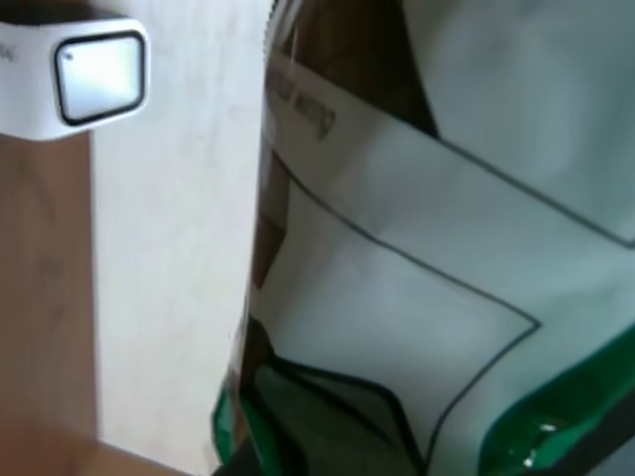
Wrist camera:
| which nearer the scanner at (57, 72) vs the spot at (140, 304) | scanner at (57, 72) |
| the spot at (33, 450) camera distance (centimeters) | 63.3 |
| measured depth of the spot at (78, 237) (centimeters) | 54.5 |
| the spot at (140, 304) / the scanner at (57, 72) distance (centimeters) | 38.8 |
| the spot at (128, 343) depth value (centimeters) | 68.1 |
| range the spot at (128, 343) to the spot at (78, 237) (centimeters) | 21.7 |
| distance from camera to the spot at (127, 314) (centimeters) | 64.3 |
